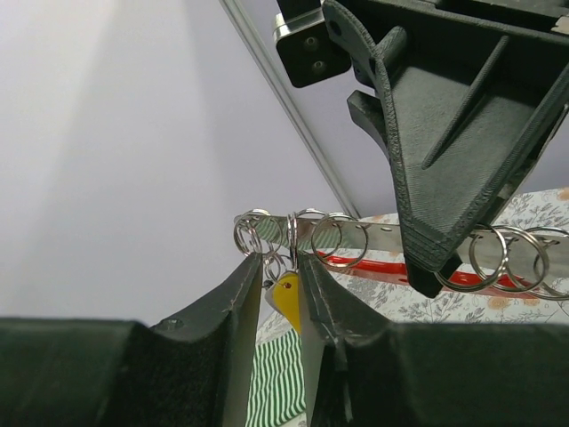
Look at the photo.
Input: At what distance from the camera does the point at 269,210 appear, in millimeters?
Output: ~872 mm
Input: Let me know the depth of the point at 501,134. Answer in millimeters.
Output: ~110 mm
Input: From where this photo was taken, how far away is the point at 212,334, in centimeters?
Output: ~6.2 cm
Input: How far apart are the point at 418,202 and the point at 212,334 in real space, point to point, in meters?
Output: ~0.079 m
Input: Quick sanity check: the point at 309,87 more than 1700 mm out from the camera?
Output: No
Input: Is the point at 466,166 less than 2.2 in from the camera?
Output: No
